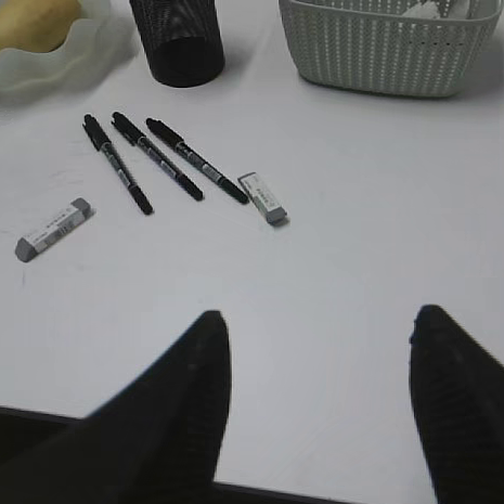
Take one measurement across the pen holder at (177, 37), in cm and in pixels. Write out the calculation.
Actual size ≈ 7.0 cm
Edge pixels: (143, 46), (219, 33)
Apparent size = √((219 − 143)² + (46 − 33)²) = 77 px
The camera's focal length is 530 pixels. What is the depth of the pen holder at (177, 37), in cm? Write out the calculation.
Distance from the camera = focal length × actual size ÷ apparent size = 530 × 7.0 ÷ 77 = 48.2 cm
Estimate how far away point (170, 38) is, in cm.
47.6
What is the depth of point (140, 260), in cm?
39.3
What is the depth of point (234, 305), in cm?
37.1
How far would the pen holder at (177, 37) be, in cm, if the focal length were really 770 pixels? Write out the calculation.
Distance from the camera = focal length × actual size ÷ apparent size = 770 × 7.0 ÷ 77 = 70.0 cm
